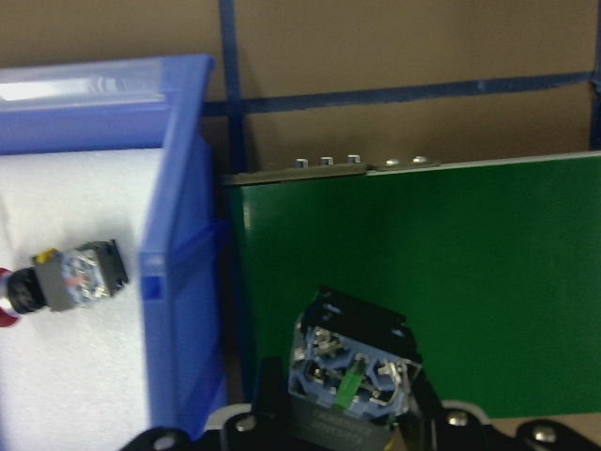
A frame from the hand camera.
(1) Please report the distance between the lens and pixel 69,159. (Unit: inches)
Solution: 11.3 in
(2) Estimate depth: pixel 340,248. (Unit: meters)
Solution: 0.258 m
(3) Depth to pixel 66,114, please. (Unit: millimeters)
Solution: 230 mm
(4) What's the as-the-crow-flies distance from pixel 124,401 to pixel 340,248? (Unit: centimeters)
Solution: 19.0 cm
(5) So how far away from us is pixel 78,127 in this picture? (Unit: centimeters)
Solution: 24.7 cm
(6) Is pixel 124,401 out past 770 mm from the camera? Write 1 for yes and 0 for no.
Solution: 0
